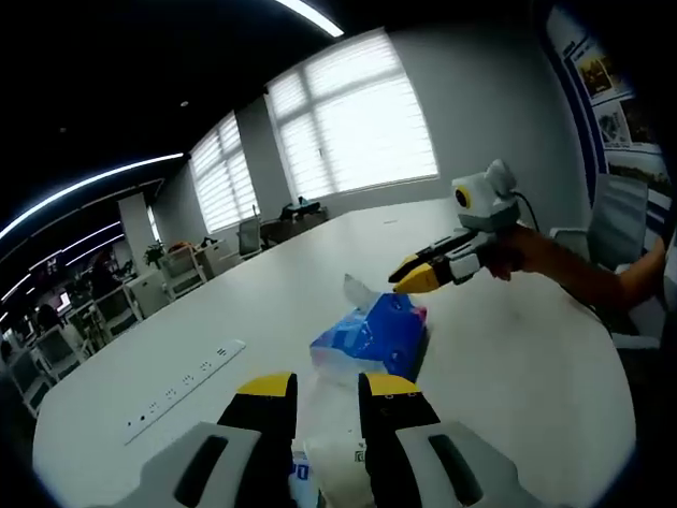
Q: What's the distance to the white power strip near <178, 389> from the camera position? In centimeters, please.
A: Estimated at 25.1 cm.
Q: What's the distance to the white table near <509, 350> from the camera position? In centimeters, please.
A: Estimated at 19.7 cm.
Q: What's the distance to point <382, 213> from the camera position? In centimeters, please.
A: Estimated at 141.6 cm.
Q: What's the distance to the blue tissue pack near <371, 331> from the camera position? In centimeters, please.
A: Estimated at 22.3 cm.
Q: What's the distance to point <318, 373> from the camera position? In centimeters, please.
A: Estimated at 25.0 cm.
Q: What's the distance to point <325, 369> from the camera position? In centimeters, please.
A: Estimated at 23.8 cm.
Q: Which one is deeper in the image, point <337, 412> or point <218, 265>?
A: Point <218, 265> is the farther one.
